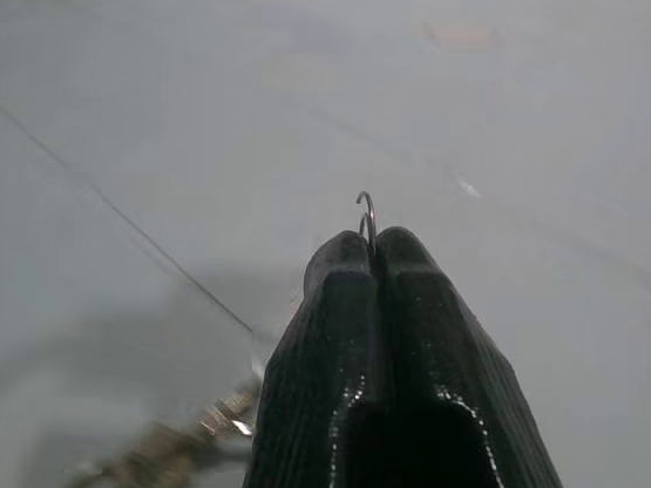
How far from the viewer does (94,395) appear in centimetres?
12.1

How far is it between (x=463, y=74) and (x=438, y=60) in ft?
0.08

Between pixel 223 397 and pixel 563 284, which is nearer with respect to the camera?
pixel 223 397

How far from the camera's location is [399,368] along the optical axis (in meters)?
0.06

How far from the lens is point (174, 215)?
174 mm

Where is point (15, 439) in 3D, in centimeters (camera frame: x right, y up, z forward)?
(-7.2, -4.5, 11.3)

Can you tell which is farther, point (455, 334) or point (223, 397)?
point (223, 397)

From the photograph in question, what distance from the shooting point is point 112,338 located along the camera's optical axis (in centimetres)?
13.4

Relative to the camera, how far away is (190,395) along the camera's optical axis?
0.401ft

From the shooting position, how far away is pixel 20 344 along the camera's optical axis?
131 millimetres

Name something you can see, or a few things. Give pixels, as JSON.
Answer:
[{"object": "key ring", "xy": [365, 211]}]

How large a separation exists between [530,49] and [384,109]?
133 mm

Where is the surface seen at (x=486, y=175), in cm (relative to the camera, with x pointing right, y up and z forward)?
(6.6, 2.8, 19.4)

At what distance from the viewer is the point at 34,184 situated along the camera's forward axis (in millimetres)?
188

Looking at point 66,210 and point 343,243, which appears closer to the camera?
point 343,243

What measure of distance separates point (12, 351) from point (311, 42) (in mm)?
252

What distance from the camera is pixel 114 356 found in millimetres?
129

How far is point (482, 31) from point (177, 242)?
0.27 meters
